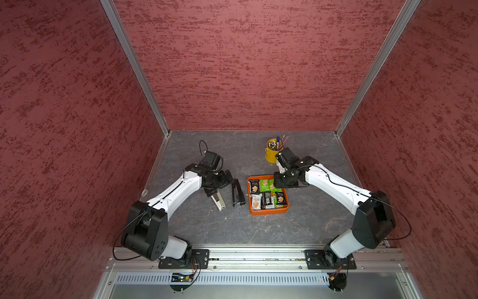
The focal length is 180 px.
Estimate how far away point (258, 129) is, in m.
1.278
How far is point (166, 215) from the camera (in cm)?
43.5
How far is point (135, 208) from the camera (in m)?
0.440
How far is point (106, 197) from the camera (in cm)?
73.5
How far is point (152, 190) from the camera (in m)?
0.968
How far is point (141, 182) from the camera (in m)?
0.985
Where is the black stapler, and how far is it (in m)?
(238, 198), 0.908 m
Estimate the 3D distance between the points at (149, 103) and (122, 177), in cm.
46.0
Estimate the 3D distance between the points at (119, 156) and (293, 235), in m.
0.860
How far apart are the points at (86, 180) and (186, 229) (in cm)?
43.9
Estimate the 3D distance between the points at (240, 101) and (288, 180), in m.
0.587
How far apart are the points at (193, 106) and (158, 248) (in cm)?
85.2
